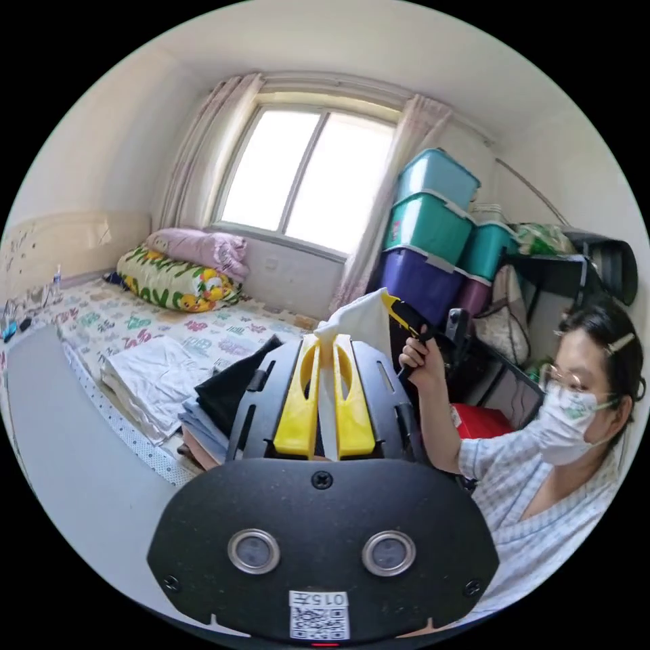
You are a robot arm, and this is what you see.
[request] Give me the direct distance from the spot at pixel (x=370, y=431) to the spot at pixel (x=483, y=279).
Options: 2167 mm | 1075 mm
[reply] 1075 mm
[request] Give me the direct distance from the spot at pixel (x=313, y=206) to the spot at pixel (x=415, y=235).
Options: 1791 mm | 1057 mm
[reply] 1057 mm
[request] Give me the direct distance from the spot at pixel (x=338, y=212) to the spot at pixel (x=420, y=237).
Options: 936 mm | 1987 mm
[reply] 936 mm
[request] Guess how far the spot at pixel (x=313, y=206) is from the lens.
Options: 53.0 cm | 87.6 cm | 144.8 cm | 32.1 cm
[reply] 144.8 cm
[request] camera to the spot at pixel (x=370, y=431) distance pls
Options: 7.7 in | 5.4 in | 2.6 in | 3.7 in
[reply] 2.6 in
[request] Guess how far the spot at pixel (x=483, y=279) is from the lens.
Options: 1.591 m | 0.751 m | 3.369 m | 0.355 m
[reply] 0.751 m
